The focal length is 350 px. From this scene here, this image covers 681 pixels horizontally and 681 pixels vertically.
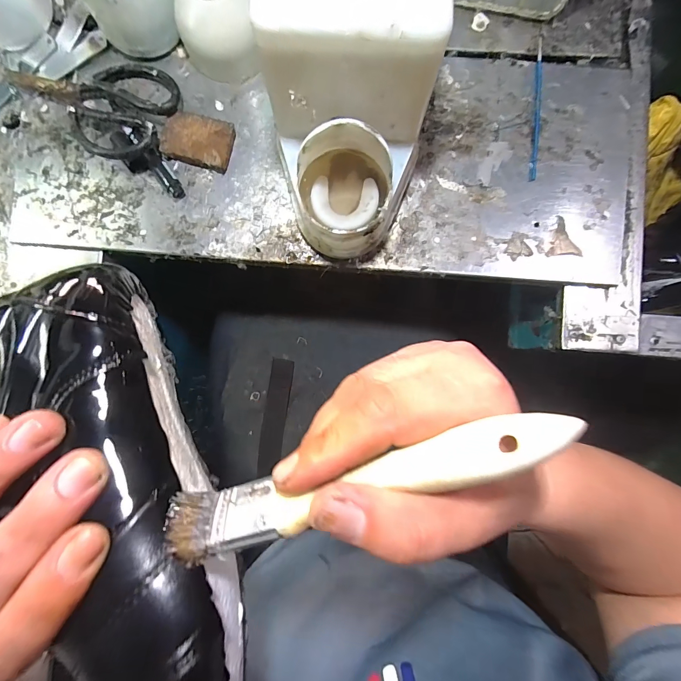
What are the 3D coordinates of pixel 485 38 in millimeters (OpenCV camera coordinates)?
(160, -333, 384)

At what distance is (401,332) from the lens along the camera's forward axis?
2.385 feet

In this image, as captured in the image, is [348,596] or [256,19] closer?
[256,19]

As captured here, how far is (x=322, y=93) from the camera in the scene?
273mm

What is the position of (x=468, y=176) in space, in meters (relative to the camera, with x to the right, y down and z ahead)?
(0.137, -0.176, 0.374)

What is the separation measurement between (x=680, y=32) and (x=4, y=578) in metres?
0.70

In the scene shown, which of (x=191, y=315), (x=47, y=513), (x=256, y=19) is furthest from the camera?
(x=191, y=315)

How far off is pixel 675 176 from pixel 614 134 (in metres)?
0.18

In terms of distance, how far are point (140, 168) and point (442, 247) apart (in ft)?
1.09

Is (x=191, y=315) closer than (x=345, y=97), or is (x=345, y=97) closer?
(x=345, y=97)

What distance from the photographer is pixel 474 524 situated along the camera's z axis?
0.411 feet

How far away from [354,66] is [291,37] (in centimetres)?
4.7

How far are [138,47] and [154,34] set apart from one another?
0.069 ft

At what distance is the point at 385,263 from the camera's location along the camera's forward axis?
37.2 centimetres

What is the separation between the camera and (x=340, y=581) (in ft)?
1.01

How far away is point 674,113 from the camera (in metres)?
0.41

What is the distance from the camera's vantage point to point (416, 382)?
126 millimetres

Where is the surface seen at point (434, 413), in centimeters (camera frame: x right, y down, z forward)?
(3.2, 2.5, 11.9)

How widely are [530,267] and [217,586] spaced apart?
38.3 centimetres

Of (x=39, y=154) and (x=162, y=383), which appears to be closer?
(x=162, y=383)

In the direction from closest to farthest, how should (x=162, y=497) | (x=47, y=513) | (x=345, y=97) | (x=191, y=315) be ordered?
(x=47, y=513) → (x=162, y=497) → (x=345, y=97) → (x=191, y=315)

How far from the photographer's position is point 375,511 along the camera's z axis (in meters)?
0.11

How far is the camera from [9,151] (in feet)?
1.25
